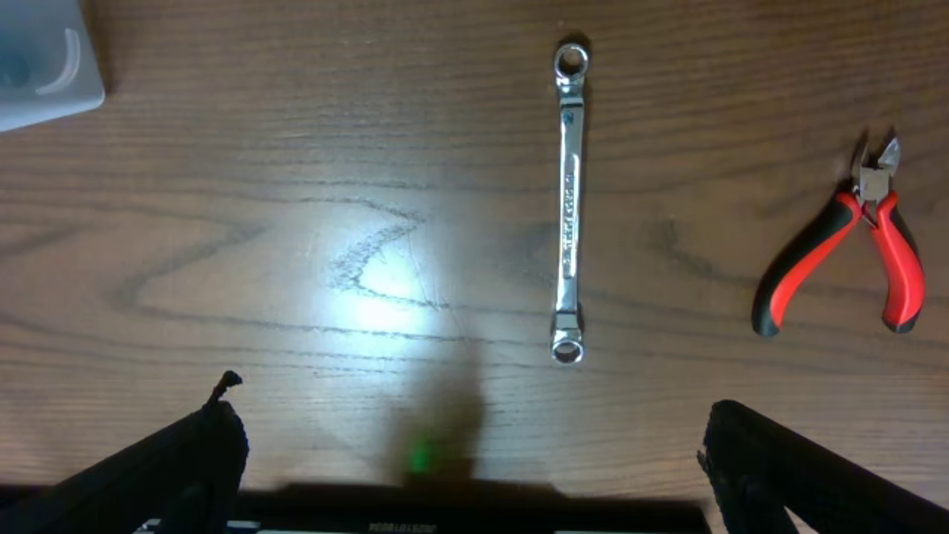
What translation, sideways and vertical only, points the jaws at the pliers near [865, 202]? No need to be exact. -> 19 cm right, then 0 cm up.
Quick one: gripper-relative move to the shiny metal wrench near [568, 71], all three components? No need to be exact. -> 4 cm right, then 6 cm up, then 17 cm forward.
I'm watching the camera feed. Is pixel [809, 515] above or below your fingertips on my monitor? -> Below.
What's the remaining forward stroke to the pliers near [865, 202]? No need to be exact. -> Around 15 cm.
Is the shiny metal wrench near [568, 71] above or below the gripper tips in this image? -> Above.
